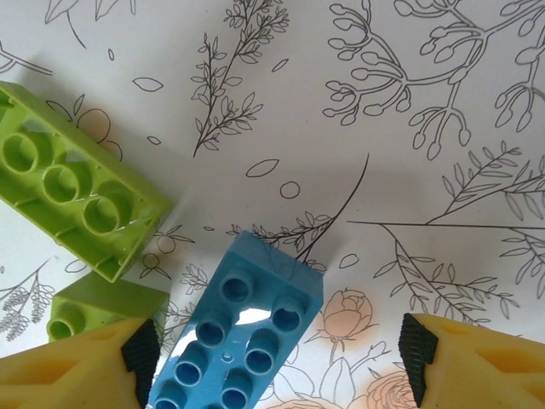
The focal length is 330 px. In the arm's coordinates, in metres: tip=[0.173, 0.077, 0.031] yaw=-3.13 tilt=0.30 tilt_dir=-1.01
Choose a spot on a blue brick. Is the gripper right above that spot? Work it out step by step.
Blue brick: pixel (246, 325)
Going straight down, the gripper lands at: (279, 329)
Gap right in the image: about -0.011 m
Gap up in the image: about -0.001 m
Image right, in the arm's axes = (cos(yaw), sin(yaw)) = (cos(-3.13), sin(-3.13)) = (-1.000, -0.012)
Image up, in the arm's axes = (-sin(yaw), cos(yaw)) = (0.012, -1.000)
Move = gap right * image right + gap up * image up = -0.011 * (-1.000, -0.012) + (-0.001) * (0.012, -1.000) = (0.011, 0.001) m
New position = tip + move = (0.173, 0.077) + (0.011, 0.001) = (0.184, 0.078) m
Distance to move = sqrt(0.011^2 + 0.001^2) = 0.011 m
Lined up (within 0.02 m)? 0.011 < 0.02, so yes
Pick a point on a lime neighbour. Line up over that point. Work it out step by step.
Lime neighbour: pixel (77, 188)
Going straight down, the gripper lands at: (279, 329)
Gap right in the image: about -0.065 m
Gap up in the image: about 0.039 m
Image right, in the arm's axes = (cos(yaw), sin(yaw)) = (cos(-3.13), sin(-3.13)) = (-1.000, -0.012)
Image up, in the arm's axes = (-sin(yaw), cos(yaw)) = (0.012, -1.000)
Move = gap right * image right + gap up * image up = -0.065 * (-1.000, -0.012) + 0.039 * (0.012, -1.000) = (0.065, -0.038) m
New position = tip + move = (0.173, 0.077) + (0.065, -0.038) = (0.238, 0.039) m
Distance to move = sqrt(0.065^2 + (-0.038)^2) = 0.075 m
Lined up before moving (within 0.02 m)? 0.075 >= 0.02, so no
